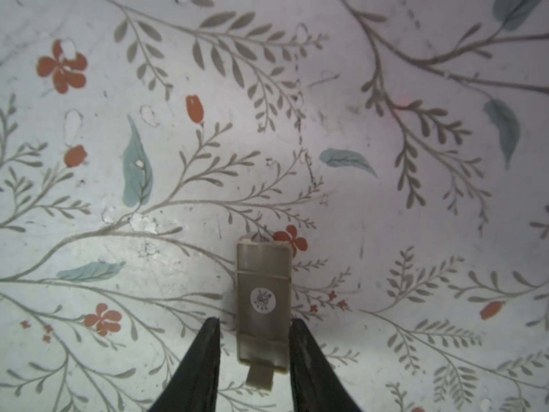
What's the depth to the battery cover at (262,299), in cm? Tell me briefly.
Measured from the camera, the battery cover at (262,299) is 9.6 cm away.
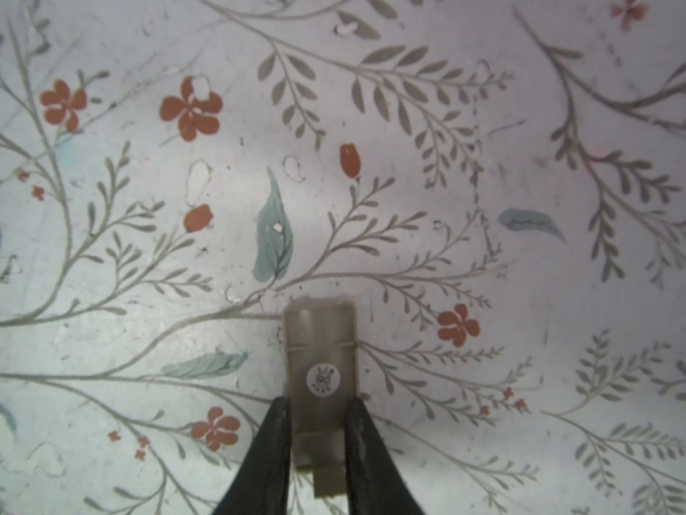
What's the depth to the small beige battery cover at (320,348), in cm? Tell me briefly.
Measured from the camera, the small beige battery cover at (320,348) is 9.4 cm away.
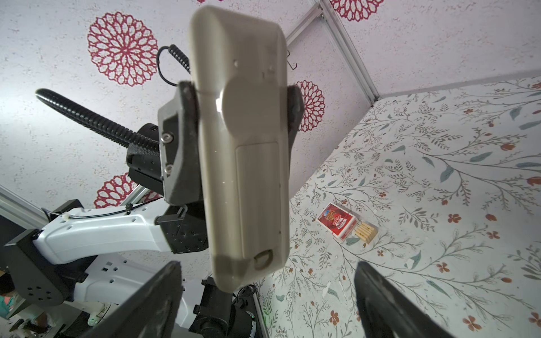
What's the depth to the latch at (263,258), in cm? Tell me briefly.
Measured from the camera, the latch at (263,258) is 10.6 cm away.
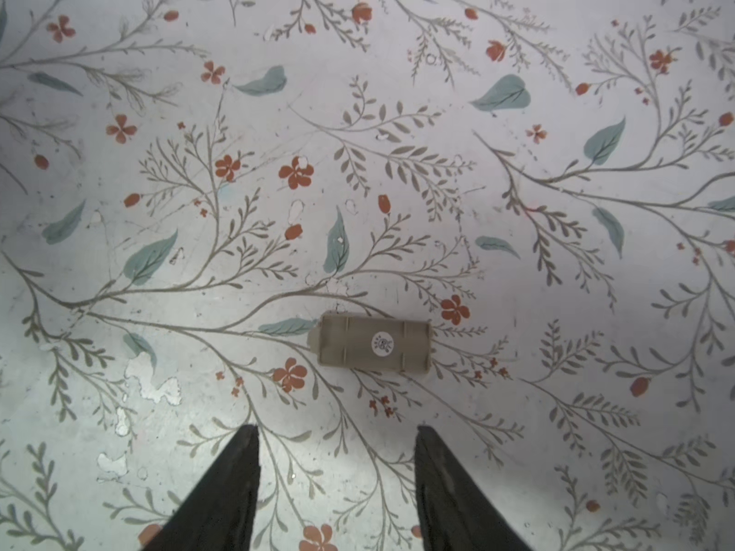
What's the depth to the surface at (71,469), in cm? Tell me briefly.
Measured from the camera, the surface at (71,469) is 13.1 cm away.
